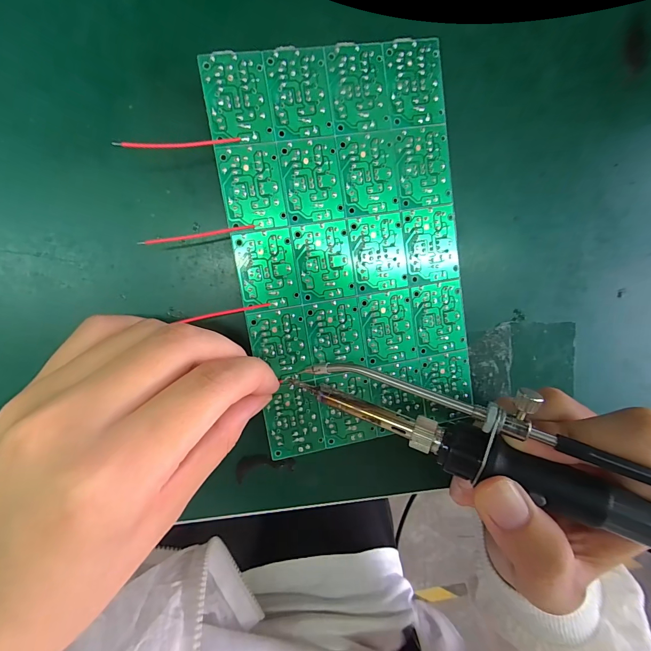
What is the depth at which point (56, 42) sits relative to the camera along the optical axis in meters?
0.145

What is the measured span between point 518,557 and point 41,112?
24.4 centimetres

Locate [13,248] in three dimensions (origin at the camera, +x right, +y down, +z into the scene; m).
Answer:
(-0.134, -0.033, 0.151)

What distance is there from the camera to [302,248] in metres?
0.155

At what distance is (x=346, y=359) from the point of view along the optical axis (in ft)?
0.537

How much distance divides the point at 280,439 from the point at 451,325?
0.098 meters

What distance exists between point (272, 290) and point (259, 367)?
3.9cm

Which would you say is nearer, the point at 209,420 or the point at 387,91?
the point at 209,420

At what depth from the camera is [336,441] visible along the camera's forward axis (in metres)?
0.167

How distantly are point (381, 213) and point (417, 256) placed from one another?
26 mm

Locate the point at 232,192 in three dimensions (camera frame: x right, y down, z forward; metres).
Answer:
(-0.039, -0.056, 0.148)

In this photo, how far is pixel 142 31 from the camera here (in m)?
0.149

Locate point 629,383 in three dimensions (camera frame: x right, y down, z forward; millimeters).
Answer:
(332, 63, 382)

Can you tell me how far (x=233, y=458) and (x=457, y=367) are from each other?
12.0 centimetres

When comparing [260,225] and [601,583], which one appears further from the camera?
[601,583]

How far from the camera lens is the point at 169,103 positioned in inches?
6.03

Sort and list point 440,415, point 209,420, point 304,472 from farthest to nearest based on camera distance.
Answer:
point 304,472 → point 440,415 → point 209,420

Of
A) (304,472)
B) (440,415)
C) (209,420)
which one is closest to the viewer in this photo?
(209,420)

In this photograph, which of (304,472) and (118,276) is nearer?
(118,276)

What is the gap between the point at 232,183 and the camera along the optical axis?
0.483ft

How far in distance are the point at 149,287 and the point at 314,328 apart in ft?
0.255

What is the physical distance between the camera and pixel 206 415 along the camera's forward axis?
108 millimetres

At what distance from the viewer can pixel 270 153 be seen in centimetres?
14.8
